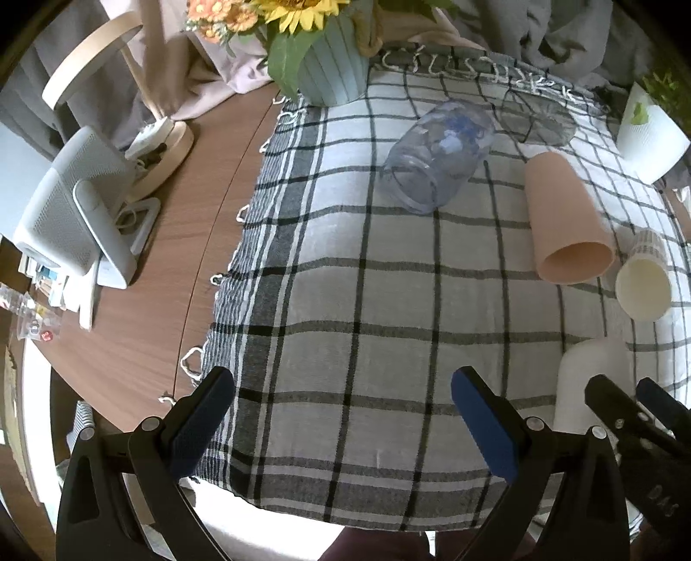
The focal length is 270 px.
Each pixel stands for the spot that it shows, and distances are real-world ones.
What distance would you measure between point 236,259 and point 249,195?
0.085m

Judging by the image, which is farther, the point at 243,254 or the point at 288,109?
the point at 288,109

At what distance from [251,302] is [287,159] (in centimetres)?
16.9

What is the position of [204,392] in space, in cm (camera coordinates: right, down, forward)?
(-4.9, 3.6, 8.1)

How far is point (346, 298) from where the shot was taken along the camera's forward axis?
206 millimetres

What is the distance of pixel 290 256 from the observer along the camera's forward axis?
0.745 ft

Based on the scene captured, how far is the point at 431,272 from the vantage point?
0.202m

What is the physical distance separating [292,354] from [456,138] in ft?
0.698

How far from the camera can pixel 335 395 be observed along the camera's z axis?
0.183 metres

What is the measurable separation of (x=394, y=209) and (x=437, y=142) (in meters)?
0.075

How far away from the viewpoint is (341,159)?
259mm

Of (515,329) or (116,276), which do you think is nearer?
(515,329)

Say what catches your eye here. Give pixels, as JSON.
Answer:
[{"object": "clear bluish plastic cup", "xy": [439, 158]}]

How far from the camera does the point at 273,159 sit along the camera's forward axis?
27.9cm

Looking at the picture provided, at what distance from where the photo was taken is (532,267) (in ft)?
0.615

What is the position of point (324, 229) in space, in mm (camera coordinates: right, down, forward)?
(-15, -56, 230)

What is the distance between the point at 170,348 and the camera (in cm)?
22.5

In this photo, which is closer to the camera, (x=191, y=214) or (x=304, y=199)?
(x=304, y=199)
